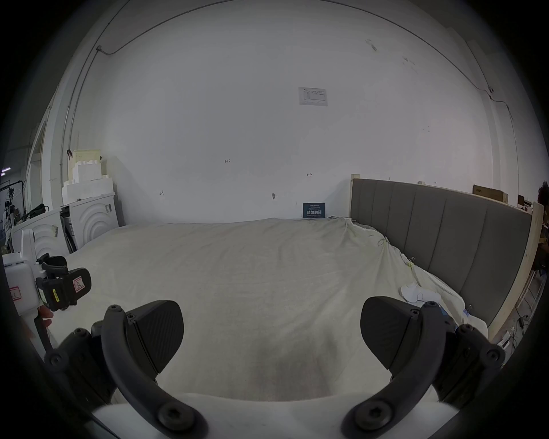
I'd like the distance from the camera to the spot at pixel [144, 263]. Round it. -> Approximately 54 cm
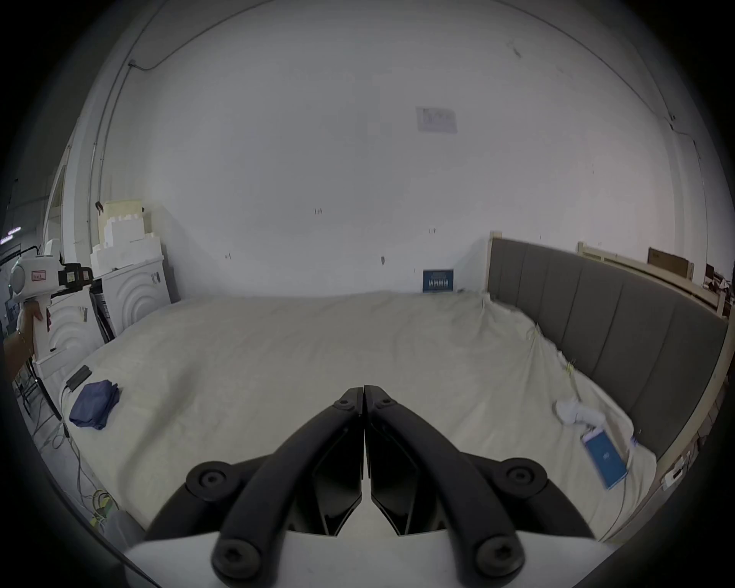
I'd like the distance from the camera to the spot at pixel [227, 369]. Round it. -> Approximately 53 cm
